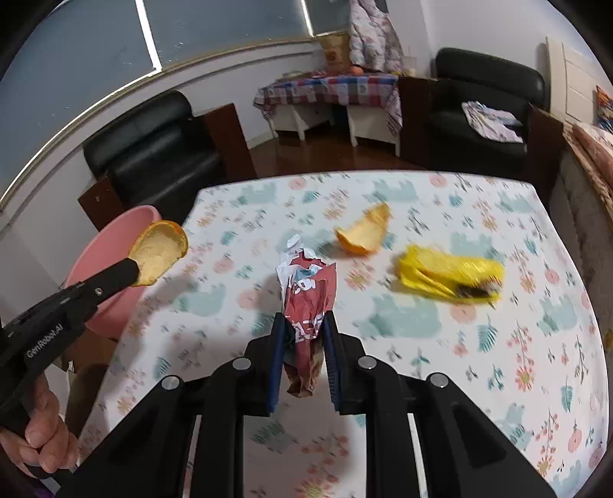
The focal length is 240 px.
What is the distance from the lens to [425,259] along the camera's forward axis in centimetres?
16.7

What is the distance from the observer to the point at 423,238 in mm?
210

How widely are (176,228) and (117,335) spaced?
22.9cm

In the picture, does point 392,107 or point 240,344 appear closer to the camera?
point 240,344

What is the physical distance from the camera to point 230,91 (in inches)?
60.02

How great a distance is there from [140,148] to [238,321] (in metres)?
1.535

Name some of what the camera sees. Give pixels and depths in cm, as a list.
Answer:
- bench (441, 345): 14.1 cm
- red wrapper (308, 291): 12.3 cm

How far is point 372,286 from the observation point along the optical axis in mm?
189

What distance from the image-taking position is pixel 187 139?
1215mm

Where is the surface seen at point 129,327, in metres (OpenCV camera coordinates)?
(-0.187, 0.073, 0.193)

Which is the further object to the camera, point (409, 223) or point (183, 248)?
point (409, 223)

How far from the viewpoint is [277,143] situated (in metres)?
1.920

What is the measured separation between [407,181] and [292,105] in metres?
1.800

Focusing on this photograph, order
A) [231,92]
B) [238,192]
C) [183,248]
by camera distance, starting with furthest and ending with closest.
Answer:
1. [231,92]
2. [238,192]
3. [183,248]

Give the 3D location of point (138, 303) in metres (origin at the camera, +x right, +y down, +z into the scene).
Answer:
(-0.186, 0.050, 0.214)

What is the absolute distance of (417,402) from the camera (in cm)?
6.3

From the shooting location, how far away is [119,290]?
0.398 feet

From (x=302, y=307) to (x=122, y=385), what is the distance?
0.678 feet
